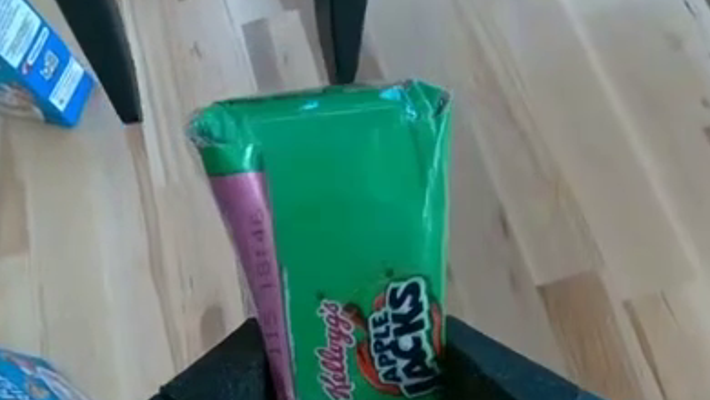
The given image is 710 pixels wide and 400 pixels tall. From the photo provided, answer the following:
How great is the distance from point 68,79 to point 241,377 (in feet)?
1.280

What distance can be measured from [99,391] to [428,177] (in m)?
0.338

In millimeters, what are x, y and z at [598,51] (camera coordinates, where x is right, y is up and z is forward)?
(164, 100, 423)

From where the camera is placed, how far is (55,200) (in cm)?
40.5

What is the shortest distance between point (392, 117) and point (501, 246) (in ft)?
0.987

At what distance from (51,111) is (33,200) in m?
0.065

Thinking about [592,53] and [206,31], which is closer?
[592,53]

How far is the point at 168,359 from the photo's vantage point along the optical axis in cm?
35.9

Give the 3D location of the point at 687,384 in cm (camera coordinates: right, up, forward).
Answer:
(18.5, -10.4, 34.0)

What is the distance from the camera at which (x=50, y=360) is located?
362 millimetres

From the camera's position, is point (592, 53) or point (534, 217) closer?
point (534, 217)

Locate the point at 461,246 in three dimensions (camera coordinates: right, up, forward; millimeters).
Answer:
(66, -30, 376)

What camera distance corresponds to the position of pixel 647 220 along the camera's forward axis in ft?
1.234

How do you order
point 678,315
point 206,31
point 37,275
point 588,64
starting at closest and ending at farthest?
point 678,315, point 37,275, point 588,64, point 206,31

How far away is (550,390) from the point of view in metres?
0.075

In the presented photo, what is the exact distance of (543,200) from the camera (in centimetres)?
38.5

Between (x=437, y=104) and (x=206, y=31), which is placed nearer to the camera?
(x=437, y=104)

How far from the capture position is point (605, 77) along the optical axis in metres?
0.415

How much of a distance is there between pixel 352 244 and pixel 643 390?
1.031 ft

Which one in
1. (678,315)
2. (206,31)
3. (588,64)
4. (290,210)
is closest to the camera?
(290,210)

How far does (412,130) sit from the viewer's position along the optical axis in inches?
3.53

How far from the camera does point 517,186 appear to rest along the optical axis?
390mm

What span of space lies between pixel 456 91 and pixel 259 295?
1.148 feet
